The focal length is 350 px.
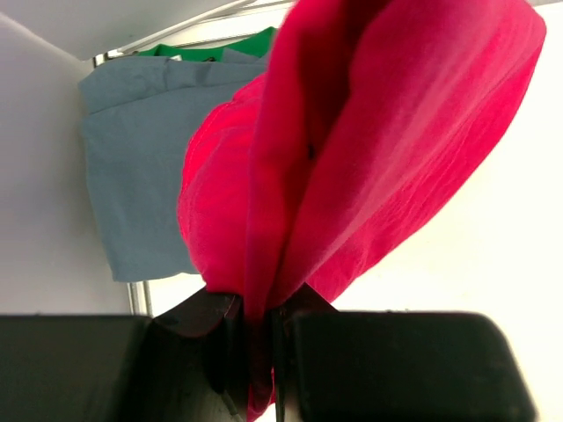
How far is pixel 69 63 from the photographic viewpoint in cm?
39.6

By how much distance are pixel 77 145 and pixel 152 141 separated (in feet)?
0.408

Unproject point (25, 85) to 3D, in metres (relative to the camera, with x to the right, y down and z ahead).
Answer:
(-0.252, -0.130, 0.338)

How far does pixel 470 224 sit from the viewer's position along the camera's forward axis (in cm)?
34.0

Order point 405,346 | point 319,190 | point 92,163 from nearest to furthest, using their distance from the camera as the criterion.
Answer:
point 405,346 < point 319,190 < point 92,163

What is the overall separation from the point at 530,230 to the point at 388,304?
0.155 m

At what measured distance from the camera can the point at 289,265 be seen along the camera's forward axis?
0.311ft

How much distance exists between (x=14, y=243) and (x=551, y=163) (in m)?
0.508

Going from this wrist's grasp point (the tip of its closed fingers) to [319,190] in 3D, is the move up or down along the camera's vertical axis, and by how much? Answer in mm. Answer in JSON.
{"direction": "up", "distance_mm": 24}

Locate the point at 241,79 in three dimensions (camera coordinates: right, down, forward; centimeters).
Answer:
(-3.4, -12.7, 31.8)

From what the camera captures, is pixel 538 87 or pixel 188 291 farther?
pixel 188 291

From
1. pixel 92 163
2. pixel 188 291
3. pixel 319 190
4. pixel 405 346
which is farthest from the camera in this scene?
pixel 188 291

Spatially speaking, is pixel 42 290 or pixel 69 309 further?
pixel 69 309

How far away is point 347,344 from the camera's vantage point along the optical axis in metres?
0.039

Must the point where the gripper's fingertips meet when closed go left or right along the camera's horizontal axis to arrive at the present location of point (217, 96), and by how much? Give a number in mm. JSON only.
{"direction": "left", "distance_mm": 50}

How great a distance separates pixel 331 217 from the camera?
0.317 feet

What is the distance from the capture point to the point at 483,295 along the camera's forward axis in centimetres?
34.5

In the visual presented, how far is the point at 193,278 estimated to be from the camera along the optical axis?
15.61 inches

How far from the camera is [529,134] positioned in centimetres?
32.4

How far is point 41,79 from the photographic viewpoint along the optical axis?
359 millimetres

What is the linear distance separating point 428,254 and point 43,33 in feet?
1.506

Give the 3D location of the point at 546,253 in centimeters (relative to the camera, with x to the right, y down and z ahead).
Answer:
(26.2, 3.6, 33.1)

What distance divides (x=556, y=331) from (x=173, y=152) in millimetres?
416

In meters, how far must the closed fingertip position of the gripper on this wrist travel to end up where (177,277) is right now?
0.279

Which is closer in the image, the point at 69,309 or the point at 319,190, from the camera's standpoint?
the point at 319,190

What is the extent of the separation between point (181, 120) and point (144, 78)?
0.209ft

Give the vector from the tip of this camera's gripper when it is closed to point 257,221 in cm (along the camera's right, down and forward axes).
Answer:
(0.0, -1.5, -5.6)
